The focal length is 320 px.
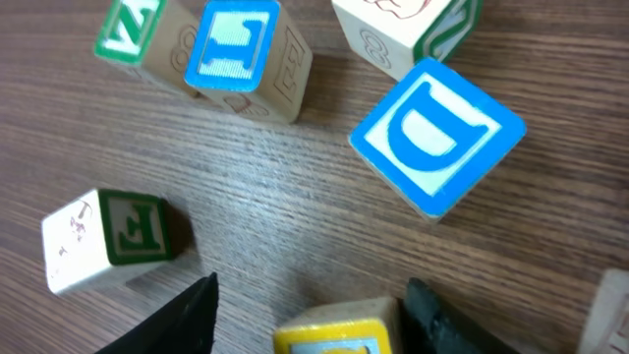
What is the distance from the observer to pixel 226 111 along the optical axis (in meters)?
0.135

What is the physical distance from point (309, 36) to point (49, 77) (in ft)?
0.526

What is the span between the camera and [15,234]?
0.168 m

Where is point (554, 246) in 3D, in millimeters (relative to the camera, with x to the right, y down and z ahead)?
(68, 20, 88)

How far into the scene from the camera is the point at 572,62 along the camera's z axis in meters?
0.094

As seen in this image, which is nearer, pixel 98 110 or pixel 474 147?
pixel 474 147

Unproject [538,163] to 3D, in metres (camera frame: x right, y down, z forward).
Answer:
(0.067, -0.004, 0.093)

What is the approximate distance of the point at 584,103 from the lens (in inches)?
3.61

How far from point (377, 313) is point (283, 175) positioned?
0.196 ft

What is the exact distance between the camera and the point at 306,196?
0.116m

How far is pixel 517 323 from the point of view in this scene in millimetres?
88

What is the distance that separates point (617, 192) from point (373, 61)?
0.080 m

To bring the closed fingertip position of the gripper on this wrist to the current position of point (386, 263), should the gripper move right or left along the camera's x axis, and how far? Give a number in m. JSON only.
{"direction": "right", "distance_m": 0.024}

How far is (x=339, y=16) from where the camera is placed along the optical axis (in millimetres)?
98

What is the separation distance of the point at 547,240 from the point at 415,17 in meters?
0.072

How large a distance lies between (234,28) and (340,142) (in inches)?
2.02

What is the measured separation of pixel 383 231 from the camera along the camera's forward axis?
10.5 centimetres

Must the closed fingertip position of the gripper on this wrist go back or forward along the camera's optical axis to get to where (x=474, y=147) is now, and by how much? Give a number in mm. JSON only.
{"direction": "back", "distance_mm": 23}

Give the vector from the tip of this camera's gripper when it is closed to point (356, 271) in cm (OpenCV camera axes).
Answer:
(1.5, -0.3, 1.1)

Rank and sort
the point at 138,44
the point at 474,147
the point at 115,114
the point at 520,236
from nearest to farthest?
the point at 474,147 < the point at 520,236 < the point at 138,44 < the point at 115,114

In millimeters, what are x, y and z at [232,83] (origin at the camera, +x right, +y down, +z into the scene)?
(-24, -29, 98)

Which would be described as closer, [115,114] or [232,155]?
[232,155]

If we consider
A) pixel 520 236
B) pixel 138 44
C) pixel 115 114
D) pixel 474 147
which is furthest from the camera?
pixel 115 114

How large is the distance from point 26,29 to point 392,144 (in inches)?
9.77

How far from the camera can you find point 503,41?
102 millimetres

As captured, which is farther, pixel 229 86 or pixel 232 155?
pixel 232 155

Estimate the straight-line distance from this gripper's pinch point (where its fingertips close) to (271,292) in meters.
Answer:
0.025
